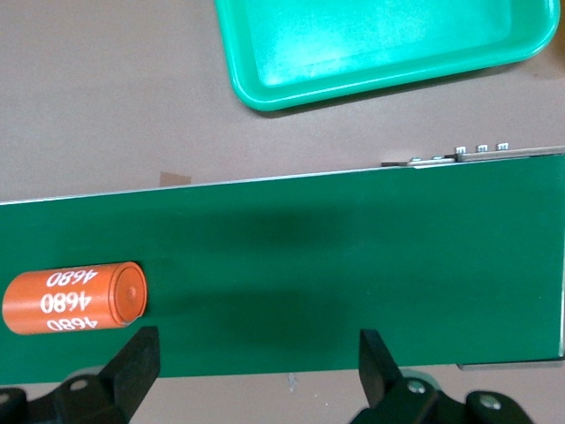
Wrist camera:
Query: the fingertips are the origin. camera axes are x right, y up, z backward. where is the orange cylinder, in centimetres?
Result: (-11.0, 0.6, -5.4)
